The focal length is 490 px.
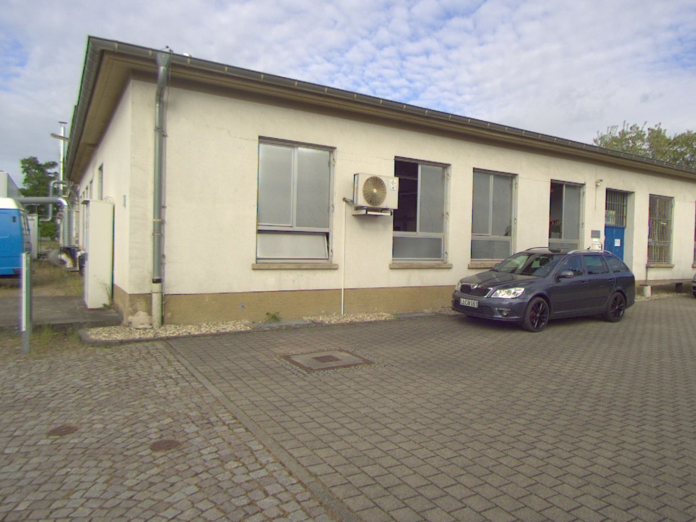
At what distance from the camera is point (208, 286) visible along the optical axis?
28.4 feet

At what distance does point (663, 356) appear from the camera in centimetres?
693

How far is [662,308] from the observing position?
37.1 ft

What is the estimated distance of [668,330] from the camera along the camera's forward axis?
28.9 feet

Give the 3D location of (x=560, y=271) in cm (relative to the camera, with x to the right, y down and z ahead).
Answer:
(407, 20, 919)

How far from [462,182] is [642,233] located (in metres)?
8.13

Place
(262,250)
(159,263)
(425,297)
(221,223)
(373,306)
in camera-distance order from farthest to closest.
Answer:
(425,297) > (373,306) > (262,250) > (221,223) > (159,263)

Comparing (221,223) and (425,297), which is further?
(425,297)

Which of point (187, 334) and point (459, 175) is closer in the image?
point (187, 334)

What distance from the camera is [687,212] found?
17.2 m

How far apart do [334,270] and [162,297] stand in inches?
129

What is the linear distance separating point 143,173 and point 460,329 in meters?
5.83

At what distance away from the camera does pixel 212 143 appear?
8.55 m

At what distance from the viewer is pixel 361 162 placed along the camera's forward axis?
33.2 ft

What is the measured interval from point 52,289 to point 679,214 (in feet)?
65.4

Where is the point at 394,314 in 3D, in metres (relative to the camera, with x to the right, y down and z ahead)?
(0.94, 1.02, 9.77)

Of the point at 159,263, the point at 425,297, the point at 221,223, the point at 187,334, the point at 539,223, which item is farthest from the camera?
the point at 539,223

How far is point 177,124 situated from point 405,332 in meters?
5.05

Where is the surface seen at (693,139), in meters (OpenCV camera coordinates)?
(32.31, -10.89, 44.21)

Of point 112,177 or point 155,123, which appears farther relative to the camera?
point 112,177

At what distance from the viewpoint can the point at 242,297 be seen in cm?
890

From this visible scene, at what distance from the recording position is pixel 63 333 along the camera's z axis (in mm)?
7864

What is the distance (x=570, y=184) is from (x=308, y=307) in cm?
929
